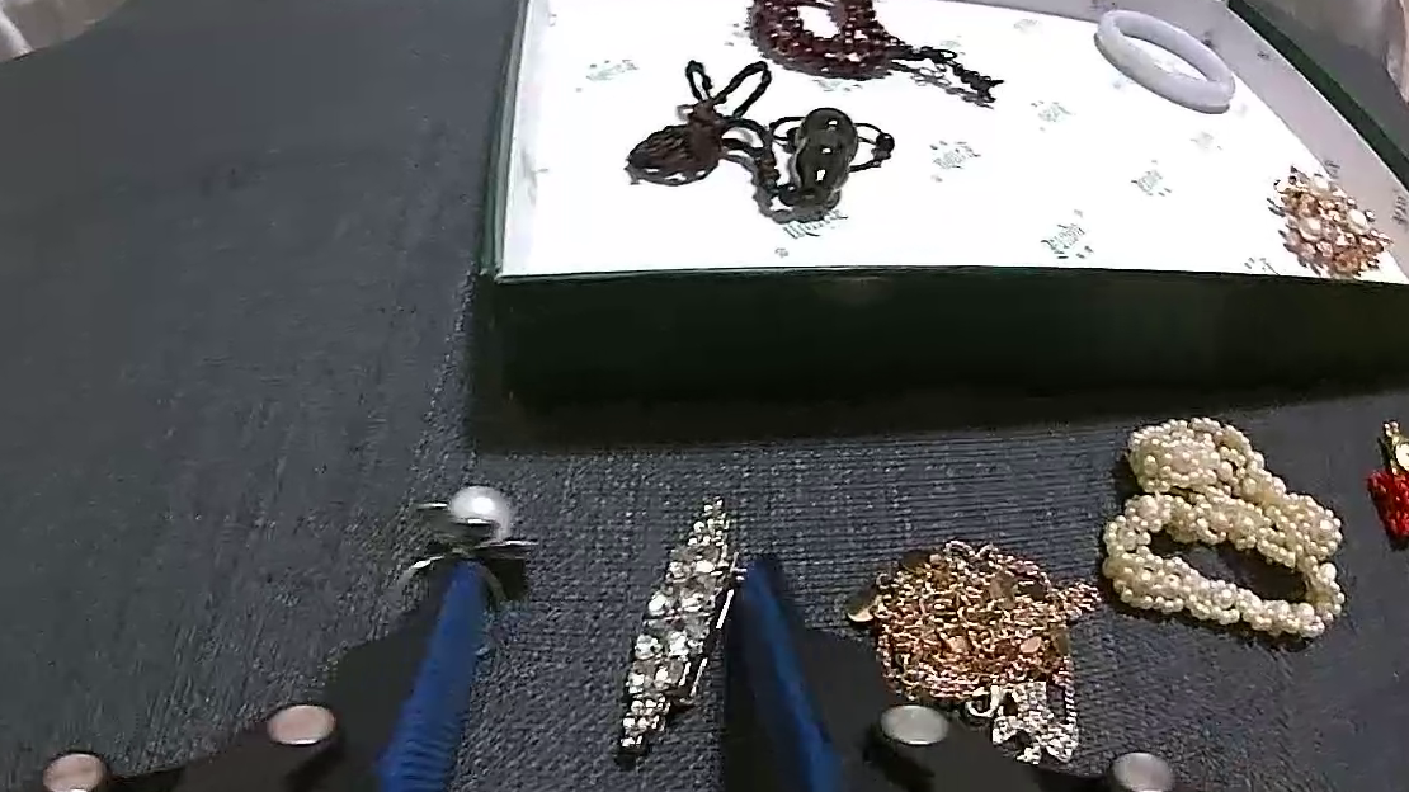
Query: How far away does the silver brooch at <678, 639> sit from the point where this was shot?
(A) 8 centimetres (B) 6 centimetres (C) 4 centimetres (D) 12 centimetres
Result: D
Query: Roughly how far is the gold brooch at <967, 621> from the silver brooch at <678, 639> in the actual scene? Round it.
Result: 5 centimetres
